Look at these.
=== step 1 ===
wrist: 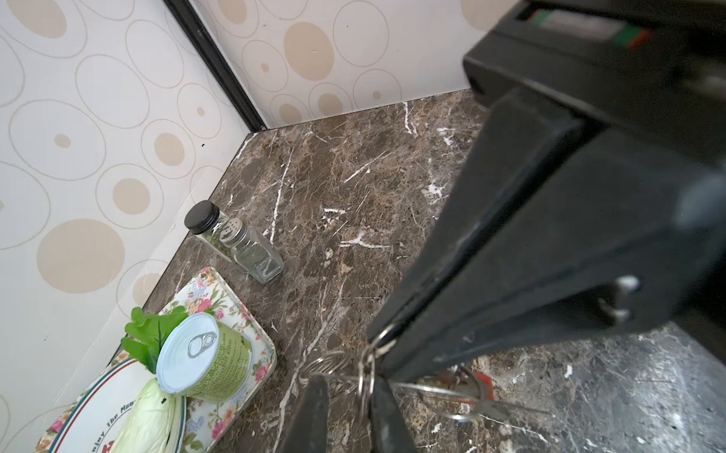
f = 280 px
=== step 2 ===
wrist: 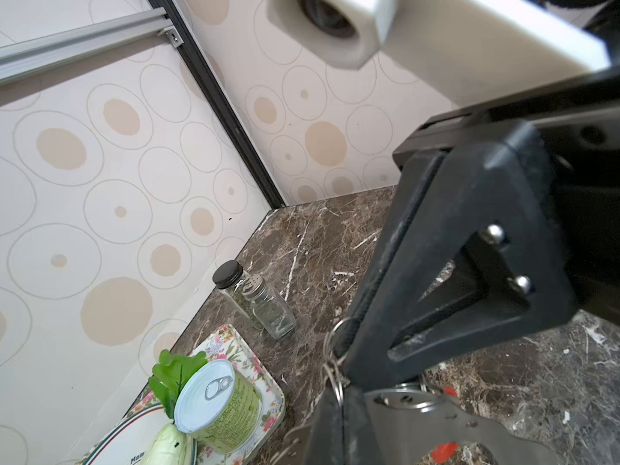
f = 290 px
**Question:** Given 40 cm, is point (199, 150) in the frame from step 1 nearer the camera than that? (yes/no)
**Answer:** no

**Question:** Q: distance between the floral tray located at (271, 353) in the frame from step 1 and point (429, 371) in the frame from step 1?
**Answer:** about 27.8 cm

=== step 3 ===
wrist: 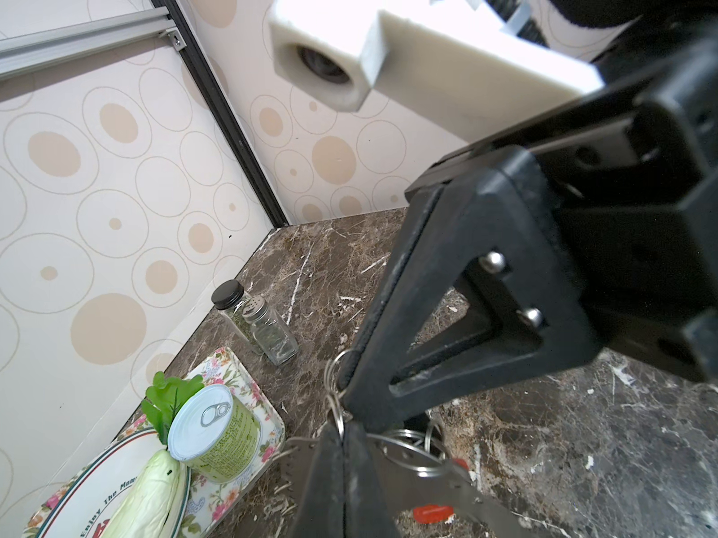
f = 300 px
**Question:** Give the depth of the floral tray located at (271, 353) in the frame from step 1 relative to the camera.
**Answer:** about 31.9 cm

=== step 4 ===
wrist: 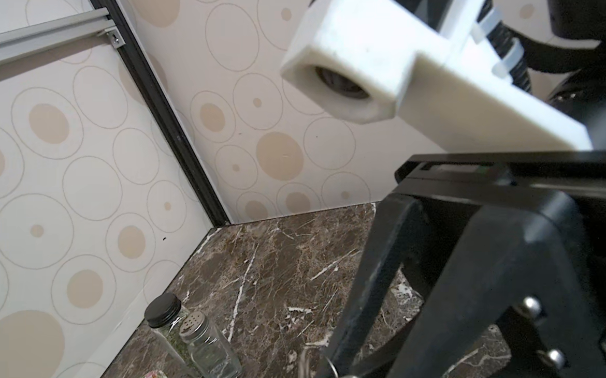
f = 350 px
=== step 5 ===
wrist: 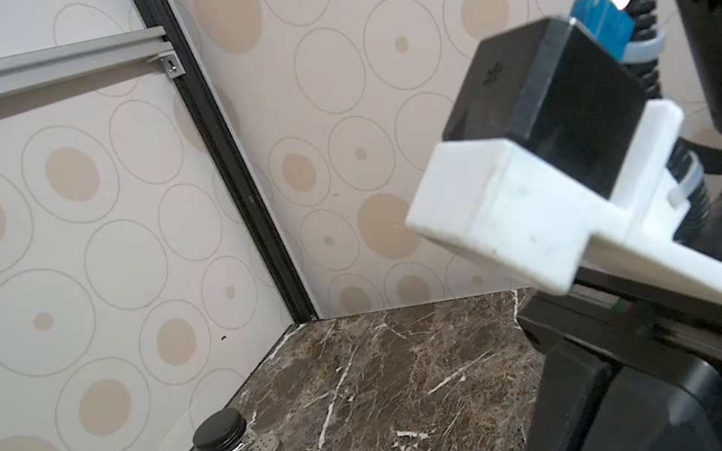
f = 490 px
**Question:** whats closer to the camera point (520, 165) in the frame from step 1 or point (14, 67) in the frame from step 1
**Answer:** point (520, 165) in the frame from step 1

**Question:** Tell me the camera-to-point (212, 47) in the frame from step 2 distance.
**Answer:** about 65.7 cm

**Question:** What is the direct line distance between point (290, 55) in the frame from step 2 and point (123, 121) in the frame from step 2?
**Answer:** about 33.1 cm

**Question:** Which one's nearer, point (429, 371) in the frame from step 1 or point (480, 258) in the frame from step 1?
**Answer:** point (480, 258) in the frame from step 1

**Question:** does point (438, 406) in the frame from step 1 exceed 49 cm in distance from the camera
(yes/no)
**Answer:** no

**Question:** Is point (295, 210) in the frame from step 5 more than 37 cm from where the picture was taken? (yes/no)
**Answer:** yes

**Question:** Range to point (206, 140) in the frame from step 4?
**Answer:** about 76.8 cm

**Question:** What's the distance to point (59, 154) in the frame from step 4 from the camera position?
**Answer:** about 55.6 cm

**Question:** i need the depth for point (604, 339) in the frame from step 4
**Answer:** about 10.0 cm

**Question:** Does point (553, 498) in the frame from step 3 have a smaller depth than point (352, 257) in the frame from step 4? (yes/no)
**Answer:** yes

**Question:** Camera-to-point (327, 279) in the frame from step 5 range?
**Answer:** about 86.3 cm

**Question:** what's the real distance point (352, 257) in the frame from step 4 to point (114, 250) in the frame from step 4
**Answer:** about 42.1 cm

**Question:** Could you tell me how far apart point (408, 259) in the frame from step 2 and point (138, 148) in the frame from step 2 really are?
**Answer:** about 61.6 cm

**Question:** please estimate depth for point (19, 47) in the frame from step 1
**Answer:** about 34.3 cm

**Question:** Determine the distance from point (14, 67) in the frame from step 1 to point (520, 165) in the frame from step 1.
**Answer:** about 58.4 cm

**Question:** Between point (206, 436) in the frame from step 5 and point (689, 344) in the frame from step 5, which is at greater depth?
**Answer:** point (206, 436) in the frame from step 5

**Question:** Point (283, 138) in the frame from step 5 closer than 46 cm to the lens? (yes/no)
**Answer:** no

